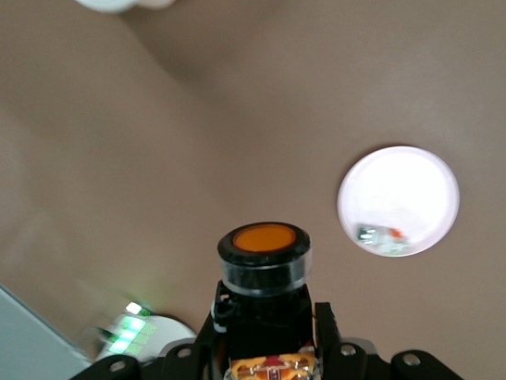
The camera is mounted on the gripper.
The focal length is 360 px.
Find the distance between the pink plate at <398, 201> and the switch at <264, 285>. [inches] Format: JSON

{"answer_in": 19}

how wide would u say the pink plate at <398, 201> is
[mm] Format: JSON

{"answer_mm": 192}

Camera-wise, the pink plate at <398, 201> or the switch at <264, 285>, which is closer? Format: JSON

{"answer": "switch"}

